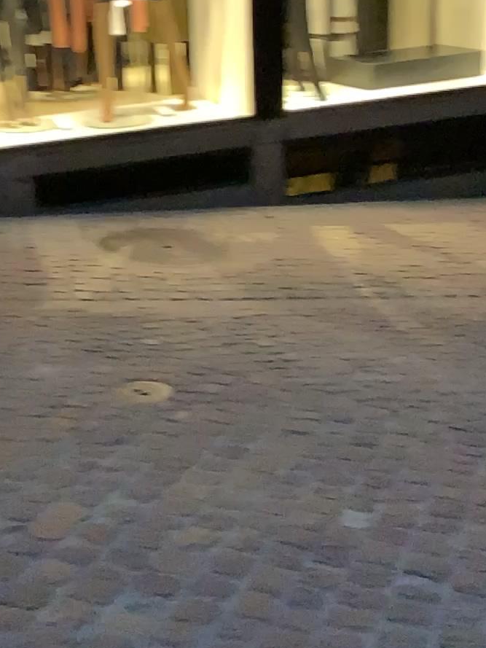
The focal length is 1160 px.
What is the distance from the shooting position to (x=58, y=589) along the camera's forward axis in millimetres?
2489

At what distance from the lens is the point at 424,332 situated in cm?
464

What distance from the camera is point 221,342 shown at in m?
4.31

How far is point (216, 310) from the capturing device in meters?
4.75

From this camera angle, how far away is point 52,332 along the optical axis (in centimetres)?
434

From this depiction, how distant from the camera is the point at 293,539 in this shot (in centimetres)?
278

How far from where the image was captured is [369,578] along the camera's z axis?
262cm

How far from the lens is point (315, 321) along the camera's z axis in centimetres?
470

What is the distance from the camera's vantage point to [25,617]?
2.37 m
